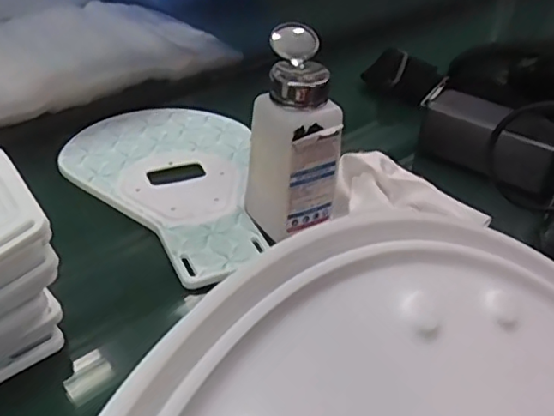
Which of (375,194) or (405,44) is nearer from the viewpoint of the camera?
(375,194)

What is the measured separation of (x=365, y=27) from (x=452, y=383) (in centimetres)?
184.8

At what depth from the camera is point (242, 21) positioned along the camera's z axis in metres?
0.97

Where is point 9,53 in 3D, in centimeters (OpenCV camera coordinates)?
(-29.3, -16.9, 65.2)

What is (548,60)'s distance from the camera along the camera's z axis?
61.1cm

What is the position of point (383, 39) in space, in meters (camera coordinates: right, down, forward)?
(0.322, -0.510, 1.801)

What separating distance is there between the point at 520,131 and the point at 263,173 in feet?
0.78

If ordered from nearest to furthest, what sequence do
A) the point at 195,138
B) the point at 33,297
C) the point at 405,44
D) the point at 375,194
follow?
the point at 33,297 → the point at 375,194 → the point at 195,138 → the point at 405,44

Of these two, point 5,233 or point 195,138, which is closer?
point 5,233

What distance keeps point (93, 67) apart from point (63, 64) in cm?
3.0

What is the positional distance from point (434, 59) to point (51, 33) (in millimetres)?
1206

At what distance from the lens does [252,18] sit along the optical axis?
99.7 cm

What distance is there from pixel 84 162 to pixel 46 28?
0.27m

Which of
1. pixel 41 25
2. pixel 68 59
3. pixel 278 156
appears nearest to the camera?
pixel 278 156

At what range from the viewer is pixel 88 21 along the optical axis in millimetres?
744

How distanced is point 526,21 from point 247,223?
111.6 cm

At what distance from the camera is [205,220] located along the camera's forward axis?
0.46 metres

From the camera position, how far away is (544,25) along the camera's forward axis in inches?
50.90

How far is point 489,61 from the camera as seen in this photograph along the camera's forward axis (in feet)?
2.17

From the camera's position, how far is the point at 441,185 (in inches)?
20.08

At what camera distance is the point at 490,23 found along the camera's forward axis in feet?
4.65

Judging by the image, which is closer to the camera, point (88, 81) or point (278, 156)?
point (278, 156)

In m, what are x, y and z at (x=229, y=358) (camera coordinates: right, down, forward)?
(-0.007, 0.021, 0.082)
